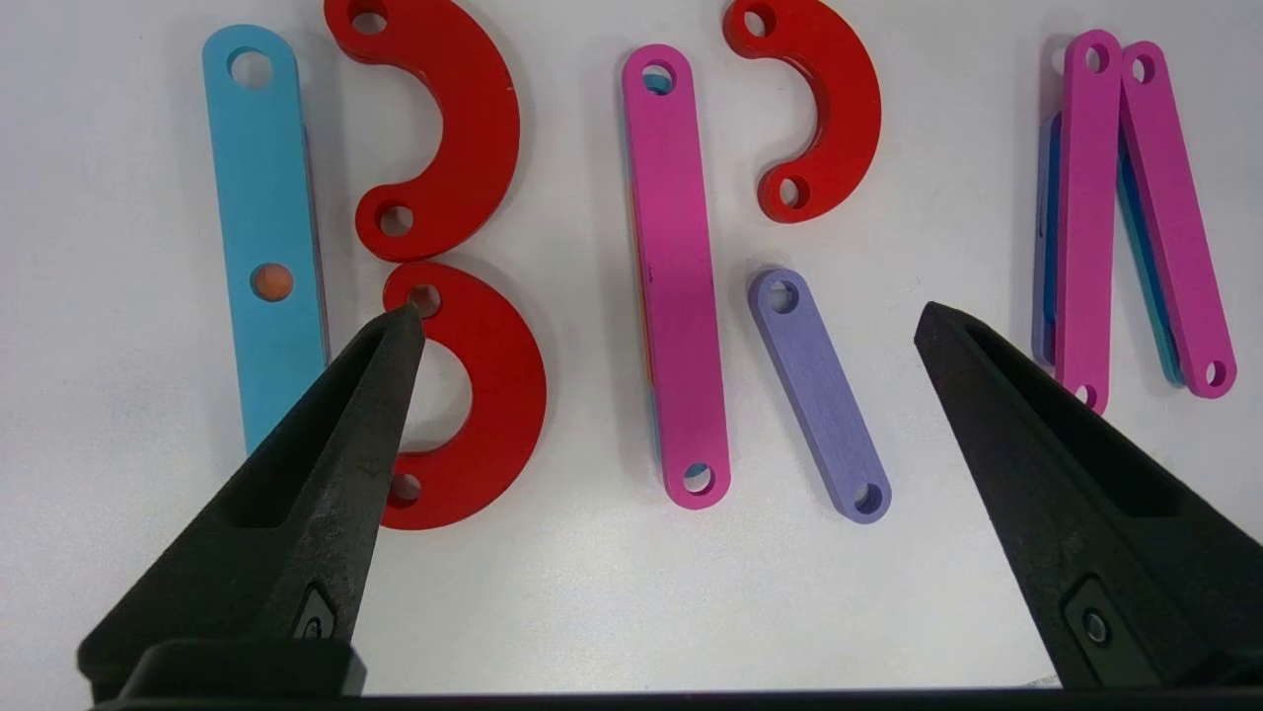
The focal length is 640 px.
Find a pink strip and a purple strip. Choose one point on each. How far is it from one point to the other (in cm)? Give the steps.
Pink strip: at (677, 277), depth ≈ 18.3 cm
Purple strip: at (820, 395), depth ≈ 19.7 cm
Gap across the image ≈ 5.7 cm
Depth gap = 19.7 - 18.3 = 1.4 cm
Total distance = √(gap across the image² + depth gap²) = √(5.7² + 1.4²) = 5.9 cm
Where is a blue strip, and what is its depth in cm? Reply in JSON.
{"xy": [261, 236], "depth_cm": 15.3}
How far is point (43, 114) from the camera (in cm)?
15.2
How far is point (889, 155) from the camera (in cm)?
20.6
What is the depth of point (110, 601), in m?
0.161
